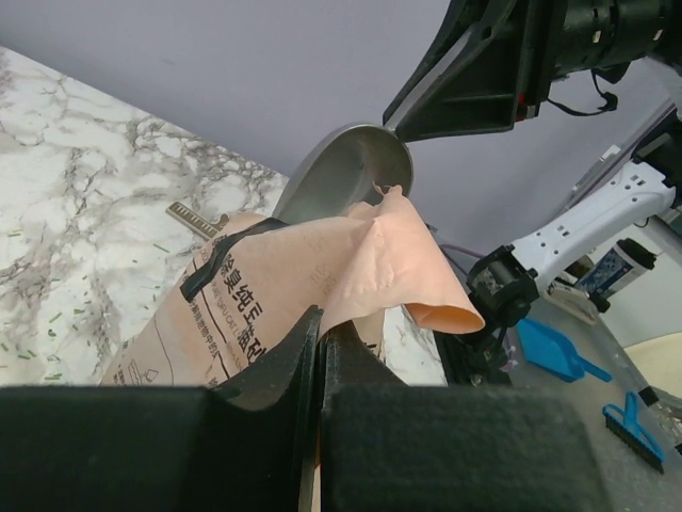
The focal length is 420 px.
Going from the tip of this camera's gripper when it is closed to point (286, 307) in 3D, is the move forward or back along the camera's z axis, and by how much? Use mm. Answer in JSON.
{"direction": "forward", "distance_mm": 22}

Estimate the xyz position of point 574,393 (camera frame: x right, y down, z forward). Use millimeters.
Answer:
(380, 217, 684)

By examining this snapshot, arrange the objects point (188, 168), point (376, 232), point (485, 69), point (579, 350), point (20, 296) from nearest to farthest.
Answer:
point (376, 232)
point (485, 69)
point (20, 296)
point (188, 168)
point (579, 350)

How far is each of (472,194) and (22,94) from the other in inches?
28.96

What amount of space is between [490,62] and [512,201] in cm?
62.6

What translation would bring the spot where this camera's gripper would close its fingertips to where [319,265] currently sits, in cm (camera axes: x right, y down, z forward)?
(-0.3, -1.7, 1.4)

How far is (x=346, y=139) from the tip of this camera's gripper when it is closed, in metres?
0.157

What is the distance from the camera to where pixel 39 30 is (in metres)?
0.616

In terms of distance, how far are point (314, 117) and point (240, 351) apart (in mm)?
603

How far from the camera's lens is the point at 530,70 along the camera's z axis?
27.3 cm

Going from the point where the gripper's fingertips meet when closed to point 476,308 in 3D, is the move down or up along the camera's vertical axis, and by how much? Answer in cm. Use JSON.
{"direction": "down", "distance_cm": 4.8}

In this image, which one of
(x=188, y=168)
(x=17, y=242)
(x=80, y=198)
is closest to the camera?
(x=17, y=242)

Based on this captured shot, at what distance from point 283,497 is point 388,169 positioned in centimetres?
24.9

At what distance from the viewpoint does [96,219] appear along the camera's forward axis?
44.1 centimetres

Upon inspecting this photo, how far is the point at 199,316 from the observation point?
21.1 cm

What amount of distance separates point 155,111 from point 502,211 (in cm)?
67.9

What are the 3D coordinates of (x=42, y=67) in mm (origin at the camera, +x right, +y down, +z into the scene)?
(-436, -279, 594)

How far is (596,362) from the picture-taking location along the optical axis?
32.21 inches

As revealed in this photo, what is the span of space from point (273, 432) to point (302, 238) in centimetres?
13.1

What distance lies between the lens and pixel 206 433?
0.105ft

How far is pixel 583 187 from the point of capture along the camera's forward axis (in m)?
0.812

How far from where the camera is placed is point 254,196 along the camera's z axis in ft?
2.078

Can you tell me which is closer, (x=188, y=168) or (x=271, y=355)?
(x=271, y=355)

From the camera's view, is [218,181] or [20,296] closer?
[20,296]

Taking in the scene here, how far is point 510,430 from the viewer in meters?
0.031

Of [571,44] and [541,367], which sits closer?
[571,44]

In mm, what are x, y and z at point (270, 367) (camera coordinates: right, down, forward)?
(-16, 22, 88)
